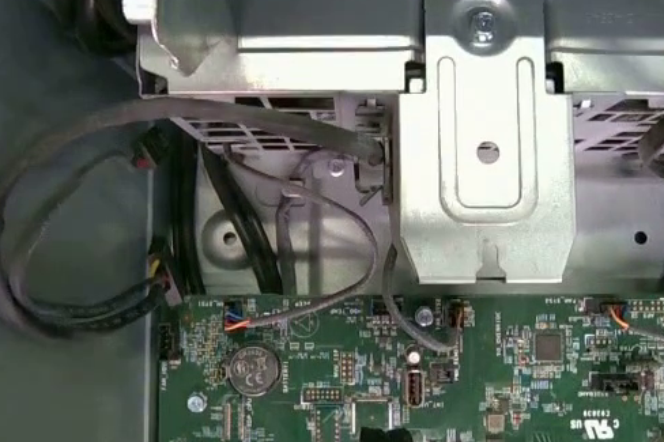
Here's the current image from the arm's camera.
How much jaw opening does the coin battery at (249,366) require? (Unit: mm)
Approximately 21 millimetres.
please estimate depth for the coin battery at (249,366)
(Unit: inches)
Approximately 8.6 inches.
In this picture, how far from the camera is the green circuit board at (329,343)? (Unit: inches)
Approximately 8.8 inches.
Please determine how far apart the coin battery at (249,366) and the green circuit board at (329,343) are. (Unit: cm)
Approximately 3.4 centimetres.
